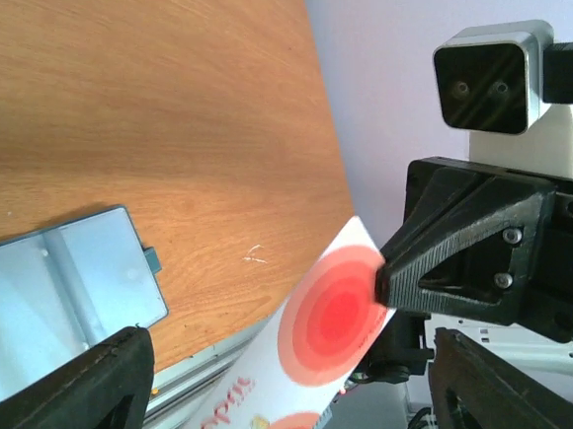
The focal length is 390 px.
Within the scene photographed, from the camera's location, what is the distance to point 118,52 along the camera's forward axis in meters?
0.360

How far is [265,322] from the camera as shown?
45.9cm

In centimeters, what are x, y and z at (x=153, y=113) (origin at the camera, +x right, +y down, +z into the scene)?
(-13.1, -10.0, 38.1)

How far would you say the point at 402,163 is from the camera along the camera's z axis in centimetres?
77.2

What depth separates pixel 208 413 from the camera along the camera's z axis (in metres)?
0.111

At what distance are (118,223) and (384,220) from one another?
23.40 inches

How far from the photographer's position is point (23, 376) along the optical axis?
23.2cm

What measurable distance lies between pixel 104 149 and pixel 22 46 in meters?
0.091

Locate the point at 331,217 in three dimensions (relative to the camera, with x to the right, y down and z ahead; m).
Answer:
(0.080, 0.005, 0.686)

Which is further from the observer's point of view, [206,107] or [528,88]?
[206,107]

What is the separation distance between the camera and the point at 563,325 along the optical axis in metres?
0.162

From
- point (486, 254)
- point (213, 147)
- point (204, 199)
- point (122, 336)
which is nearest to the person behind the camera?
point (122, 336)

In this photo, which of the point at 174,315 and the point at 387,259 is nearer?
the point at 387,259

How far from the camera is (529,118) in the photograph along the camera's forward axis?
0.523 ft

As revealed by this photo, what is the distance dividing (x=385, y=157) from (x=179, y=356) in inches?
23.10

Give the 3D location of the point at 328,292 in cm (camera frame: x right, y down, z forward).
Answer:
(1.4, 2.6, 12.8)

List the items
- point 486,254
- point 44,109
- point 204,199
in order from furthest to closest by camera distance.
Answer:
point 204,199 → point 44,109 → point 486,254

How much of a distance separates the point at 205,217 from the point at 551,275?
31.9cm

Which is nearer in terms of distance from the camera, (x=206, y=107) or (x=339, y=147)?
(x=206, y=107)

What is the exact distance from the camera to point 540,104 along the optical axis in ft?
0.524

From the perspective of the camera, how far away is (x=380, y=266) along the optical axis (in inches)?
5.57

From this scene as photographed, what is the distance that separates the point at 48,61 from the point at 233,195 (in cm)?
22.5

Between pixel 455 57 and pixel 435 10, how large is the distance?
689mm
